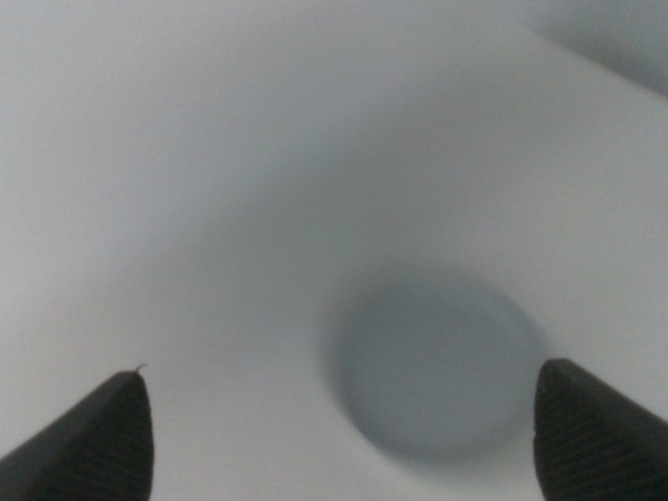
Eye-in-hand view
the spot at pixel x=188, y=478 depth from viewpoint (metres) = 0.523
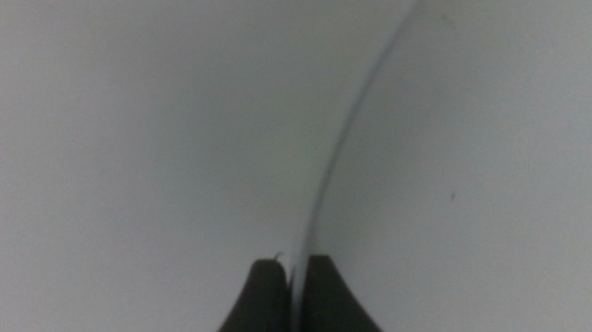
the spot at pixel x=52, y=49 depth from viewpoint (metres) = 0.162
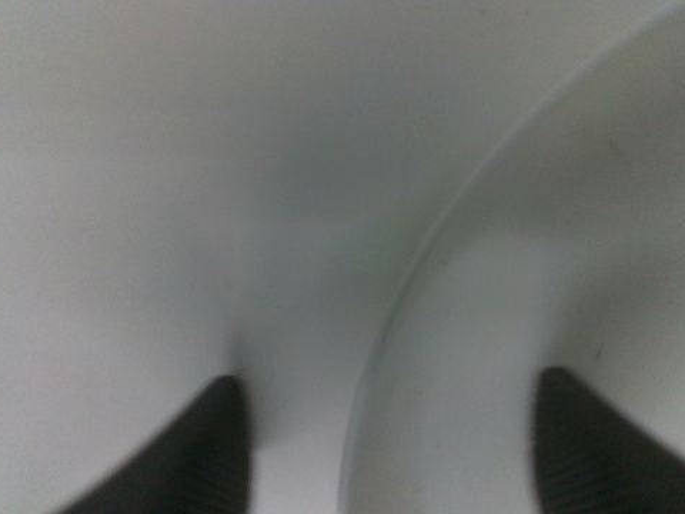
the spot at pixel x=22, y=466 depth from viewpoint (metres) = 0.128
